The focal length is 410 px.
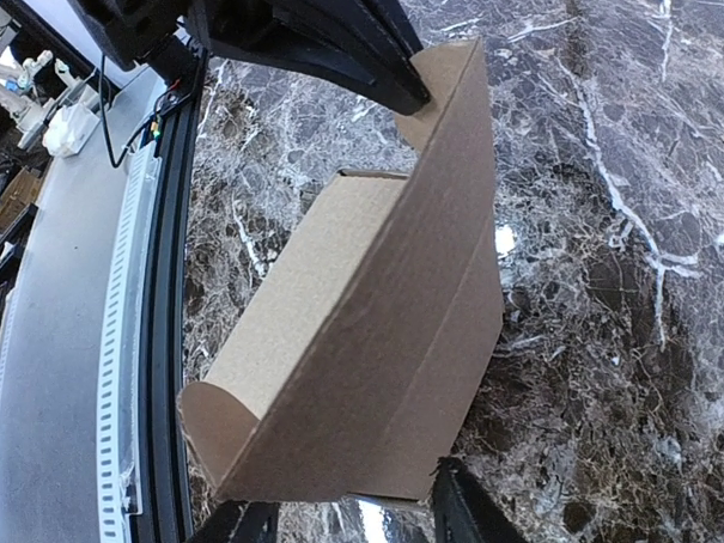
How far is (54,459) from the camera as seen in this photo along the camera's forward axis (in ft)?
1.067

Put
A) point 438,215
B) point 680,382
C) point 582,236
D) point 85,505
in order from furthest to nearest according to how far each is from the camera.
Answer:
point 85,505 > point 582,236 > point 680,382 > point 438,215

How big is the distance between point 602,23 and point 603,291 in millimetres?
247

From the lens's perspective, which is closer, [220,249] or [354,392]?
[354,392]

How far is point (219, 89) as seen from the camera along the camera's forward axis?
18.98 inches

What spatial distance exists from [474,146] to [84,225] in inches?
23.30

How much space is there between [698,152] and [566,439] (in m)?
0.195

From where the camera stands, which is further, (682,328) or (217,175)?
(217,175)

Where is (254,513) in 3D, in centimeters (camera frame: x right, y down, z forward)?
(-2.2, 4.9, 7.2)

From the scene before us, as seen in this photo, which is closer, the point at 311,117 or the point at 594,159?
the point at 594,159

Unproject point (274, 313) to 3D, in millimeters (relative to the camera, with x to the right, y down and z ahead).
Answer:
(-29, 14, 135)

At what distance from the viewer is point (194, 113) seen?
483 millimetres

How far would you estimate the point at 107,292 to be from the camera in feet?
1.286

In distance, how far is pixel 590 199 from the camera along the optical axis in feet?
0.709

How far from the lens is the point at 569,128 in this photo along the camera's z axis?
24.1cm

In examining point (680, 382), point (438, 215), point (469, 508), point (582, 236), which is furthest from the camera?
point (582, 236)

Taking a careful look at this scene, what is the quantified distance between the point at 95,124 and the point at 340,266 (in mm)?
837

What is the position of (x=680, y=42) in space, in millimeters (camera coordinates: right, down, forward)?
(257, -184, 225)

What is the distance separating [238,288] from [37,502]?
1.222ft

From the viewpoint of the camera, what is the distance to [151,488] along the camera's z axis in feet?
0.859

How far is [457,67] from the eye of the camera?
0.095 m

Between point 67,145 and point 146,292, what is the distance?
0.562 m

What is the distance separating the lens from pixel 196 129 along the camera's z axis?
457mm
